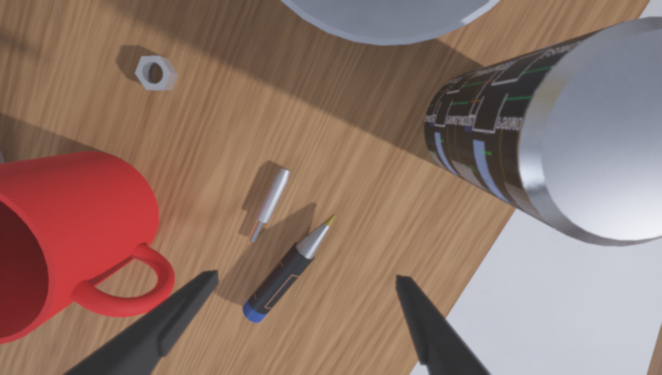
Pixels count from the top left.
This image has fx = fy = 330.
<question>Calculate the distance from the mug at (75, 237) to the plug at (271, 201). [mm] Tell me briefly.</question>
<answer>That's roughly 103 mm.</answer>
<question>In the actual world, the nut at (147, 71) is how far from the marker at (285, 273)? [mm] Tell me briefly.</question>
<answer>Roughly 156 mm in a straight line.</answer>
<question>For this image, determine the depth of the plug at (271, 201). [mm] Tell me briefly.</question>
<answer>Maybe 215 mm.</answer>
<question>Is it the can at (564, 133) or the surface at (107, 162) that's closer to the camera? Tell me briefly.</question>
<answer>The can at (564, 133) sits closer.</answer>
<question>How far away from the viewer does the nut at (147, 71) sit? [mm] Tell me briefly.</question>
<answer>Looks like 203 mm.</answer>
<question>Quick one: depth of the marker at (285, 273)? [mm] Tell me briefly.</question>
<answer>Estimated at 218 mm.</answer>
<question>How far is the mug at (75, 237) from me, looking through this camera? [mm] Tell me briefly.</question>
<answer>Its depth is about 158 mm.</answer>
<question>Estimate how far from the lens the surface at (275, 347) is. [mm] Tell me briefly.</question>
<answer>Its depth is about 250 mm.</answer>
